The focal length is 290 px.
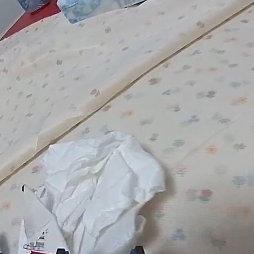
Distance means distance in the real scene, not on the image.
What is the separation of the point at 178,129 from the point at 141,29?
163mm

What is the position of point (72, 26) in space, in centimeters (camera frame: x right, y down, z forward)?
(-7.3, -14.7, 39.5)

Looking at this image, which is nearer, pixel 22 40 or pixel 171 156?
pixel 171 156

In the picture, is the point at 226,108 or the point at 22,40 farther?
the point at 22,40

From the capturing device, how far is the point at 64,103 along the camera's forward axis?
0.886 feet

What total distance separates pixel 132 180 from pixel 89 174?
0.03 meters

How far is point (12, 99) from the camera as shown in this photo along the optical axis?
347 millimetres

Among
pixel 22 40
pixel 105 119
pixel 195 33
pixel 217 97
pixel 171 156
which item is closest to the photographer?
pixel 171 156

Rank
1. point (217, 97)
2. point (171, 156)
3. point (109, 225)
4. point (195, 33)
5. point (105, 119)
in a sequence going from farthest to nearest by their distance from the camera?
point (195, 33) → point (105, 119) → point (217, 97) → point (171, 156) → point (109, 225)

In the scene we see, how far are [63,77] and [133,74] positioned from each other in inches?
3.85

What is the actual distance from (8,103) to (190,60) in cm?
22.4

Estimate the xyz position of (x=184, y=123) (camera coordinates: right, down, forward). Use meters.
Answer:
(0.041, -0.003, 0.206)

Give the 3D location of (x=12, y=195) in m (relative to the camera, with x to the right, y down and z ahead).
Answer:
(-0.095, 0.056, 0.223)

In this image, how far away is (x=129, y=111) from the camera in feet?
0.78

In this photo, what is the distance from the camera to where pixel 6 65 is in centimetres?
41.1

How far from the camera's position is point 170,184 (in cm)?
17.5

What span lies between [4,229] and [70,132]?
0.10m

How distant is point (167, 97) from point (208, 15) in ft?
0.39

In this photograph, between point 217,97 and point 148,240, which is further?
point 217,97

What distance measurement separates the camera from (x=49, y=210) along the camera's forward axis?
171mm

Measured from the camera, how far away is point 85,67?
12.39 inches

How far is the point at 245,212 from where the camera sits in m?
0.14

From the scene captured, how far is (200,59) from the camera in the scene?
9.95 inches
